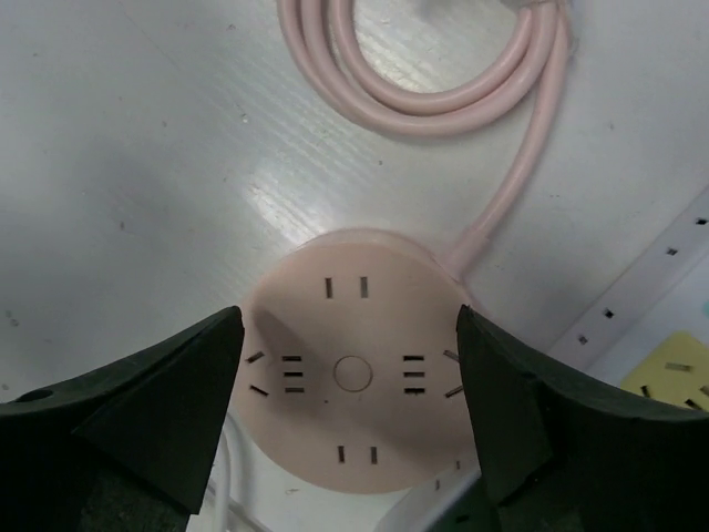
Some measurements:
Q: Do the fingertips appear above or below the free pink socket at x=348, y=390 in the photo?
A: Above.
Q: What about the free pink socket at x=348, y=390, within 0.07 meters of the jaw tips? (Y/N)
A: Y.
